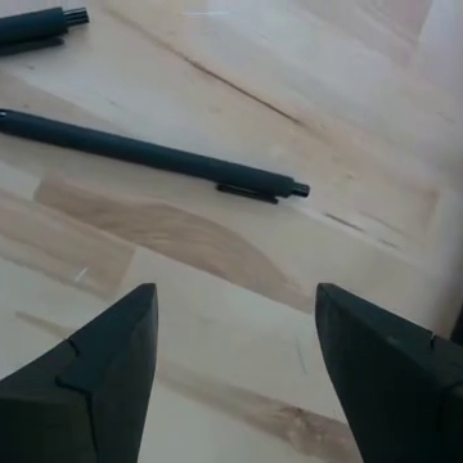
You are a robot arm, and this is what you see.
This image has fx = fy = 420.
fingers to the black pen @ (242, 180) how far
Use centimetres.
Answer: The black pen @ (242, 180) is 9 centimetres away.
